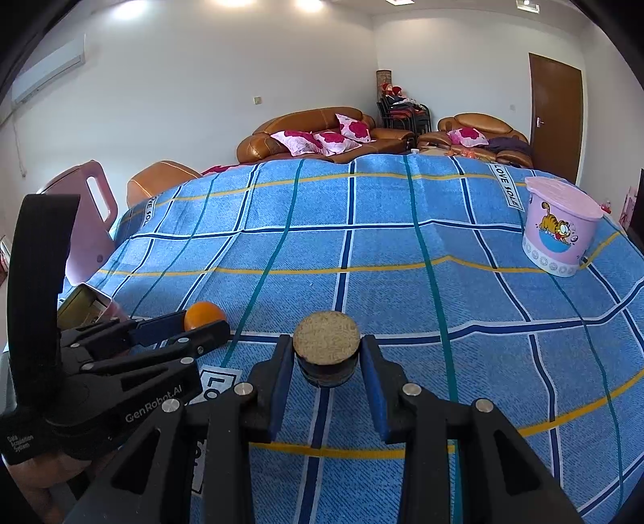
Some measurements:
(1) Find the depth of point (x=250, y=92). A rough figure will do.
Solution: Around 7 feet.
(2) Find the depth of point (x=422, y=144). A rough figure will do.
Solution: Around 9 feet.
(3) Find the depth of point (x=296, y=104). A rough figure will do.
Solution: Around 8 feet.
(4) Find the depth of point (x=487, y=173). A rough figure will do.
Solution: Around 1 foot.
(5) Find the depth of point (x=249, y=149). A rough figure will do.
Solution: Around 7 feet.
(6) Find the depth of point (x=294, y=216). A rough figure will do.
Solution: Around 1 foot.
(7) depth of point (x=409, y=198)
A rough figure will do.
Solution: I'd say 1 foot.
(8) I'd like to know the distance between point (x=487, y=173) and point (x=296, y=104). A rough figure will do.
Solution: approx 10 feet
